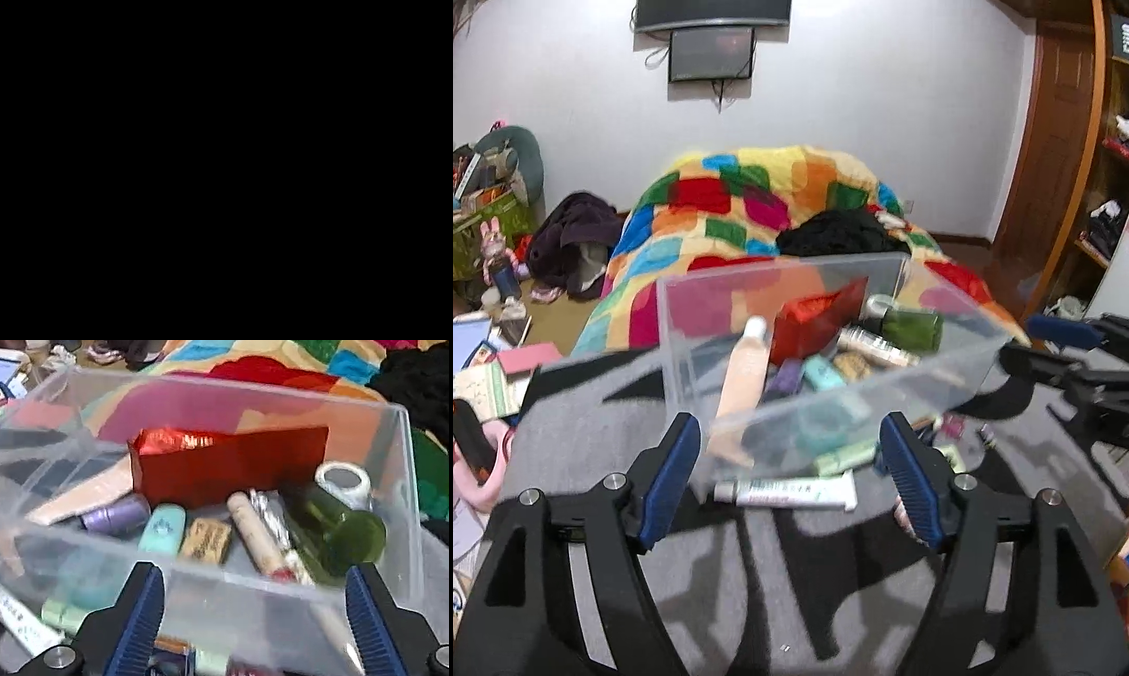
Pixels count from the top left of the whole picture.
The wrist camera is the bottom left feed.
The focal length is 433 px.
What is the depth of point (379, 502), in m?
0.274
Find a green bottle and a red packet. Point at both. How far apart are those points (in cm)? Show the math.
Green bottle: pixel (341, 528), depth ~ 21.3 cm
Red packet: pixel (232, 459), depth ~ 27.8 cm
Offset across the image ~ 6.8 cm
Depth offset = 27.8 - 21.3 = 6.5 cm
Total distance = sqrt(offset across the image**2 + depth offset**2) = sqrt(6.8**2 + 6.5**2) = 9.4 cm
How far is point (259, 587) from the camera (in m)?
0.158
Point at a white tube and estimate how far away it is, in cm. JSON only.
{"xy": [15, 612], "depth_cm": 20.6}
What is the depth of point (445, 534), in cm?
25.5
